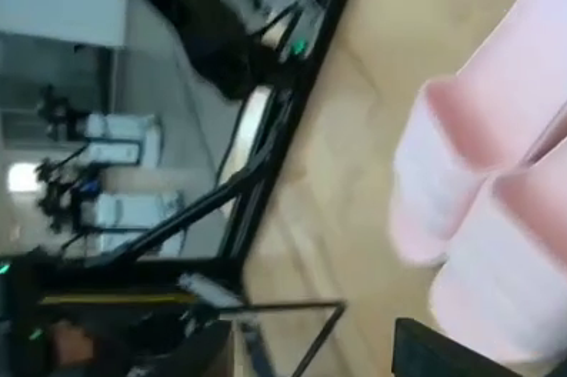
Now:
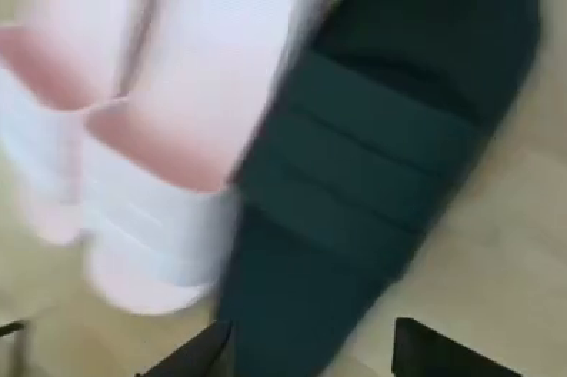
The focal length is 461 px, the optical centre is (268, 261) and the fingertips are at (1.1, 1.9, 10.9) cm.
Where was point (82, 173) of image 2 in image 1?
[464, 219]
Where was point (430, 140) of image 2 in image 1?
out of view
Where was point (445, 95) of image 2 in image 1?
out of view
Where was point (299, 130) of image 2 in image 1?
out of view
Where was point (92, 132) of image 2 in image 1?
[495, 193]
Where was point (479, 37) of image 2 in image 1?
out of view
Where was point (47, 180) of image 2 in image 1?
[428, 212]
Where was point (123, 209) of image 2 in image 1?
[494, 264]
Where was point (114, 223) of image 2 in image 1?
[478, 270]
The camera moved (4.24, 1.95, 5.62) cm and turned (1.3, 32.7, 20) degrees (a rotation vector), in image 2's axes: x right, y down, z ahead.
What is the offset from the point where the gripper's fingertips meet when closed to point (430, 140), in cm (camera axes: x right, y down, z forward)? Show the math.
Same point in image 1: out of view, so can't triangulate
Depth ≈ 17.2 cm
Right of the camera = (x - centre x) · depth / focal length = (430 - 268) · 17.2 / 461 = 6.0 cm
Down from the camera = (y - centre y) · depth / focal length = (140 - 261) · 17.2 / 461 = -4.5 cm
From the fingertips = (right, down, depth) - fingertips = (6.0, -4.5, 17.2) - (1.1, 1.9, 10.9) = (4.9, -6.4, 6.3) cm
Would the fingertips close on that exact spot? no
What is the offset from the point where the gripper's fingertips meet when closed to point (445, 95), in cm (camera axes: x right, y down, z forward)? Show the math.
Same point in image 1: out of view, so can't triangulate
Depth ≈ 17.7 cm
Right of the camera ≈ 6.9 cm
Down from the camera ≈ -6.5 cm
From the fingertips = (right, down, depth) - fingertips = (6.9, -6.5, 17.7) - (1.1, 1.9, 10.9) = (5.8, -8.4, 6.8) cm
Would the fingertips close on that exact spot? no
